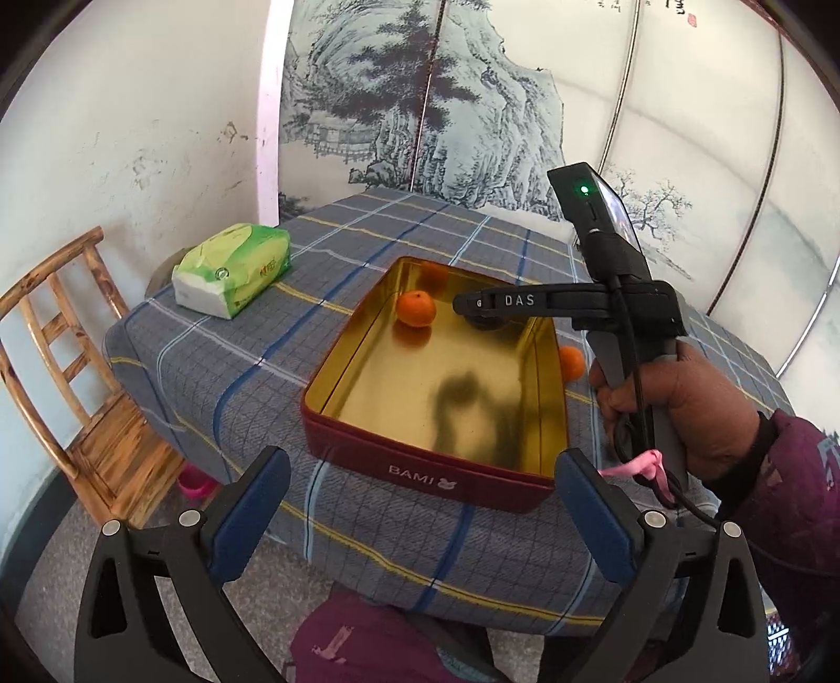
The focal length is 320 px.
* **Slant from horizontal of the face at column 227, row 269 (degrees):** 34
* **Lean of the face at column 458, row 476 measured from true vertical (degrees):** 1
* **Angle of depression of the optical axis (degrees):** 39
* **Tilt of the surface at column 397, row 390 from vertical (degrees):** 88
